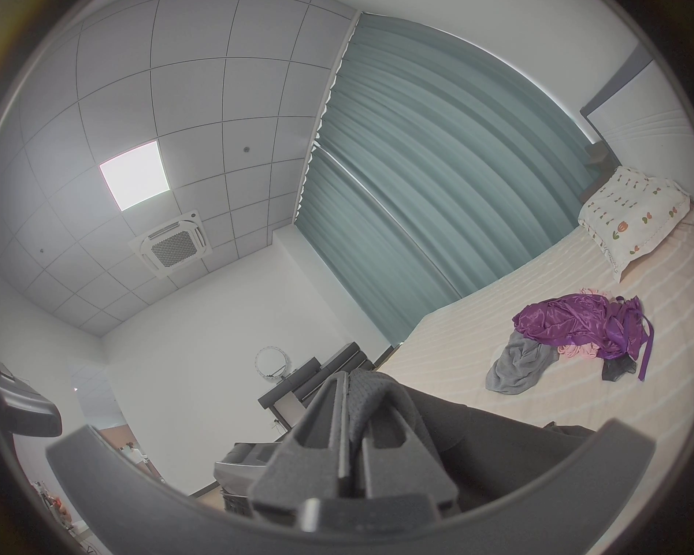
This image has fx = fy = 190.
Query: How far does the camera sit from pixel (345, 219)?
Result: about 2.47 metres
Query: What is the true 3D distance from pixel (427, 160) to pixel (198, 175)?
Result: about 2.25 metres
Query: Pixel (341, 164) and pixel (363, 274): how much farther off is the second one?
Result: about 0.67 metres
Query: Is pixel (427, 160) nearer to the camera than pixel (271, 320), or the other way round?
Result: pixel (427, 160)
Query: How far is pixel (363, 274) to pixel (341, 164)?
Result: about 1.49 metres
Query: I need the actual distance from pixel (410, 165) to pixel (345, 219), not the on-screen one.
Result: about 1.15 metres
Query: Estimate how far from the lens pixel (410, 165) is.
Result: about 1.52 metres
